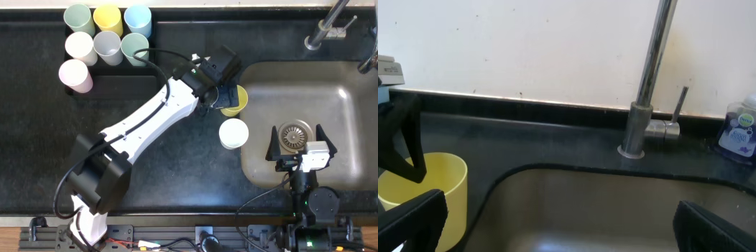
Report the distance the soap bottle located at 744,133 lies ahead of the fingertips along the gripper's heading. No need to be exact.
~0.26 m
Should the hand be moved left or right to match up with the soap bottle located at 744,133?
right
